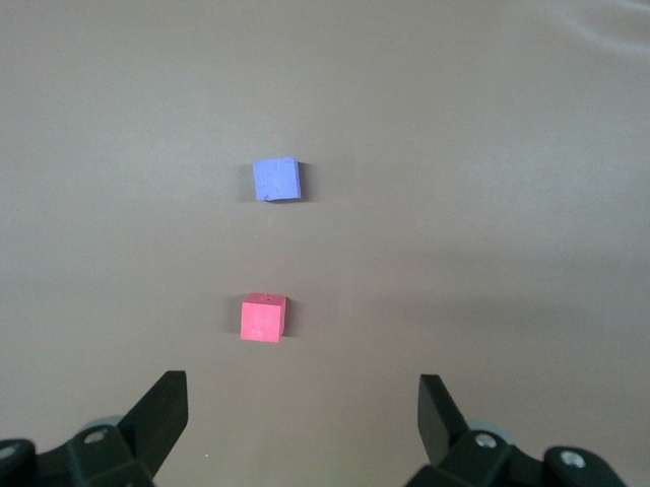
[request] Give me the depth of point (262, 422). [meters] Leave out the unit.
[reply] 0.681
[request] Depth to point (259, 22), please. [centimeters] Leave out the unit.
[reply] 60.5
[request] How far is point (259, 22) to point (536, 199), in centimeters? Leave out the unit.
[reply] 51.9
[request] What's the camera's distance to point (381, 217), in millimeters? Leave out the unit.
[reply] 637
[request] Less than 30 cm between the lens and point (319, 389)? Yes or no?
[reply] no
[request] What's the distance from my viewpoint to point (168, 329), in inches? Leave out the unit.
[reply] 26.2
